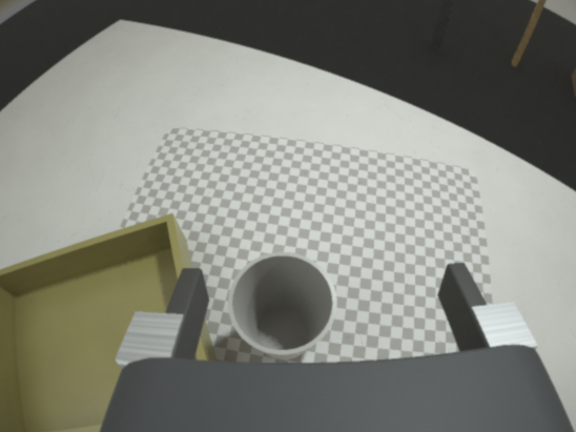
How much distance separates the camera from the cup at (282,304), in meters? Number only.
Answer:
0.315
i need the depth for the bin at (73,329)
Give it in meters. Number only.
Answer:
0.304
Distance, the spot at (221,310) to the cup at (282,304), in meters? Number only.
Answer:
0.061
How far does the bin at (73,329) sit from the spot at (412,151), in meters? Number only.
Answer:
0.459
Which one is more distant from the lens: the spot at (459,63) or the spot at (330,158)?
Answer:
spot at (459,63)
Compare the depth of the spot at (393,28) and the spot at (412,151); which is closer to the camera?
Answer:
spot at (412,151)
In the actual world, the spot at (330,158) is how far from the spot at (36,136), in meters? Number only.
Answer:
0.479
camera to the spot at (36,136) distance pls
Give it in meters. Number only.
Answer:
0.467
